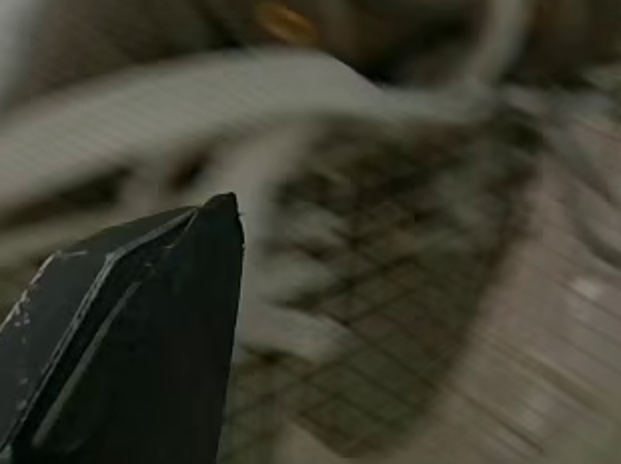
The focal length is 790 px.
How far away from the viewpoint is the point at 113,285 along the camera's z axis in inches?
2.83

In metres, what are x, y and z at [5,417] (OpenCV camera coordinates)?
(-0.022, 0.013, 0.062)

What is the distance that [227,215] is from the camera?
0.320ft

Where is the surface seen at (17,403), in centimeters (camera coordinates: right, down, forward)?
(-2.1, 1.2, 6.2)

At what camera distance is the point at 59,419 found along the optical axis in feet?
0.204

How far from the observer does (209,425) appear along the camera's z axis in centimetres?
8.9

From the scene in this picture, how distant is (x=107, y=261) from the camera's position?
0.075 m

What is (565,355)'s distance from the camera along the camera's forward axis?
0.429m

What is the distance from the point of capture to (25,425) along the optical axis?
6.1cm

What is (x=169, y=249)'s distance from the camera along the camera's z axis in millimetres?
78

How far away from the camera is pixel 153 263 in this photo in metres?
0.075
